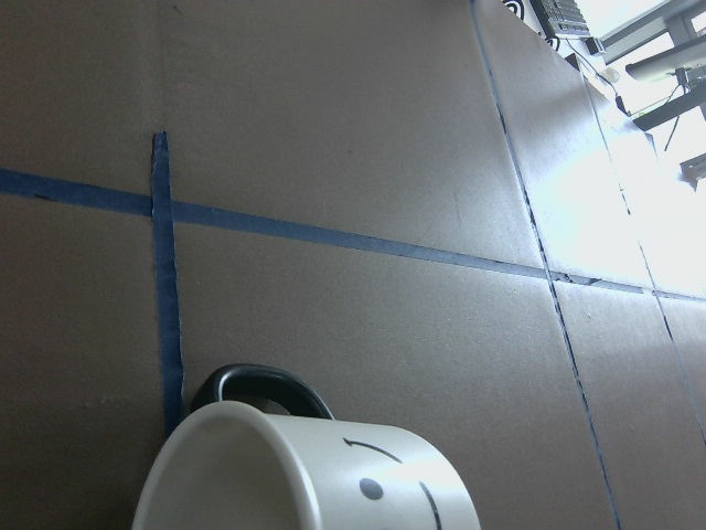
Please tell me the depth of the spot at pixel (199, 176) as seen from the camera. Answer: Depth: 9.8 inches.
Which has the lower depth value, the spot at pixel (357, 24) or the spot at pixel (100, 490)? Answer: Should be the spot at pixel (100, 490).
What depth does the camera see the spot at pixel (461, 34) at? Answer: The camera is 21.4 inches from the spot at pixel (461, 34).
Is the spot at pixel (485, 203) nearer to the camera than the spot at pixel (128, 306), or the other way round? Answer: the spot at pixel (128, 306)
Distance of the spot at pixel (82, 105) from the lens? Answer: Its depth is about 8.6 inches.
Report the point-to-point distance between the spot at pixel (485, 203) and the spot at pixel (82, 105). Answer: It's about 13.4 inches.
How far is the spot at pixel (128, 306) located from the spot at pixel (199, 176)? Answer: That's roughly 3.0 inches.
